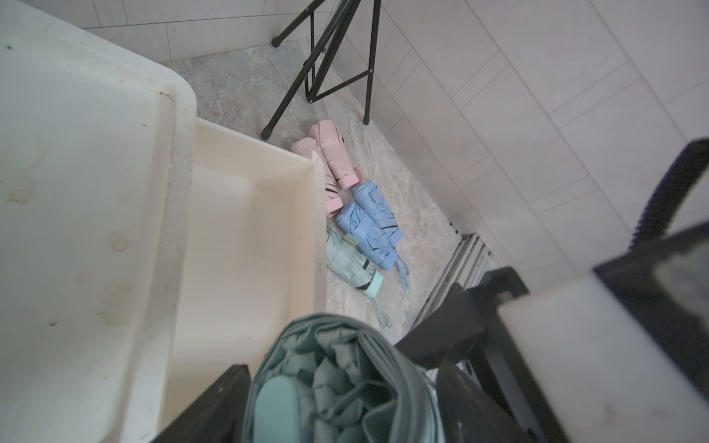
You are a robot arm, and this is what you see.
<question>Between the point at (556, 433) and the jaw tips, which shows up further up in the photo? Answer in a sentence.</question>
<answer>In the photo, the jaw tips appear further up.</answer>
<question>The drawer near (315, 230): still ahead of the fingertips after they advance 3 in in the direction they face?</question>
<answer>Yep</answer>
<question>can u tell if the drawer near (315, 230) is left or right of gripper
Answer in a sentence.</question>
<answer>The drawer near (315, 230) is positioned to the gripper's left.</answer>
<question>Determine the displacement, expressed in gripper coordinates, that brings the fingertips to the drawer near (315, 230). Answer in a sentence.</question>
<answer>In the end effector's own frame, reaching the drawer near (315, 230) takes a move of 1.2 in to the left, 1.2 in down and 6.8 in forward.</answer>
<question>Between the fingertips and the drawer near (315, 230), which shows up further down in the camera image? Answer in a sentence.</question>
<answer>In the camera image, the fingertips appear further down.</answer>
